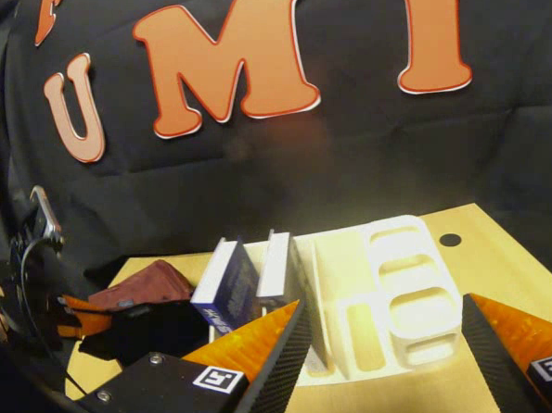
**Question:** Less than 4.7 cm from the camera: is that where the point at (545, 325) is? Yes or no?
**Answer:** no

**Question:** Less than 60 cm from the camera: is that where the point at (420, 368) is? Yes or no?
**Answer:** yes

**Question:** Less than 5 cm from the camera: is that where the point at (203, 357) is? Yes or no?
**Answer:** no

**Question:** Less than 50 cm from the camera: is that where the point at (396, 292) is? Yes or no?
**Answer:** yes

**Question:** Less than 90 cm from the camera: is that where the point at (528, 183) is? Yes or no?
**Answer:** yes

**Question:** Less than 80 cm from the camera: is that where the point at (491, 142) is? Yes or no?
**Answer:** yes

